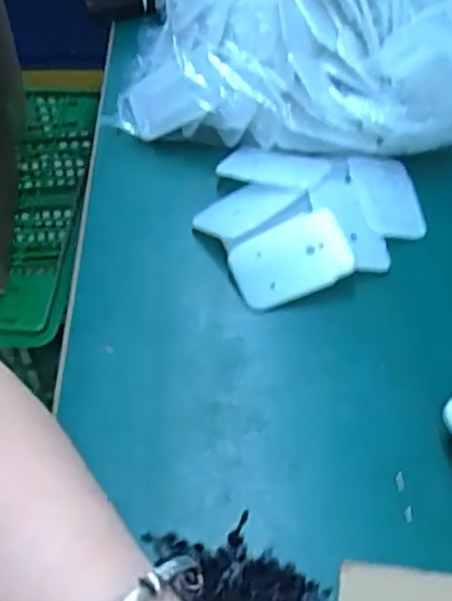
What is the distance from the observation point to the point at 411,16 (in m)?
0.470

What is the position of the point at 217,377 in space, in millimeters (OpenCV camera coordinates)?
(-4, 41, 381)

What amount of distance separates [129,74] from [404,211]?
8.42 inches

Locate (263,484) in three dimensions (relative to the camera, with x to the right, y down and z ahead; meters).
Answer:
(0.019, 0.089, 0.349)

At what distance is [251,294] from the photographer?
407mm

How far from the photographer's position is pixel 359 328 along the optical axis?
0.393 meters

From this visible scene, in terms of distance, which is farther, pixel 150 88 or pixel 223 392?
pixel 150 88

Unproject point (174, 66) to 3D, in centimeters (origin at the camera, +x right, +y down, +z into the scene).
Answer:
(-3.5, -15.9, 46.1)

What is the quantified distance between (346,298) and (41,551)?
0.229m

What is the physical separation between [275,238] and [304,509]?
15.4 centimetres

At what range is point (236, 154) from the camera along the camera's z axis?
0.467 meters

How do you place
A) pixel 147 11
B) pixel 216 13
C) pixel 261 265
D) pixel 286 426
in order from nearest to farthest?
pixel 286 426
pixel 261 265
pixel 216 13
pixel 147 11

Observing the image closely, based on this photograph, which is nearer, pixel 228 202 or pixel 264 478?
pixel 264 478

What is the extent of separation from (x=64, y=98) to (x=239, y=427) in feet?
2.543

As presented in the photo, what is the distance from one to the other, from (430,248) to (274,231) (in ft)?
0.337

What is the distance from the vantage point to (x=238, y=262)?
413 mm

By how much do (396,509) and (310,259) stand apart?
14.4 centimetres

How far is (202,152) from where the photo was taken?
0.478 meters

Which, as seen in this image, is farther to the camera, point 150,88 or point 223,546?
point 150,88

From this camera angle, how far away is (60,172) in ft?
3.141

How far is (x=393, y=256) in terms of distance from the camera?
425 mm

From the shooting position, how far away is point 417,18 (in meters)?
0.467

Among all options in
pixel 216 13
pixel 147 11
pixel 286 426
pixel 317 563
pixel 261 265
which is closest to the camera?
pixel 317 563
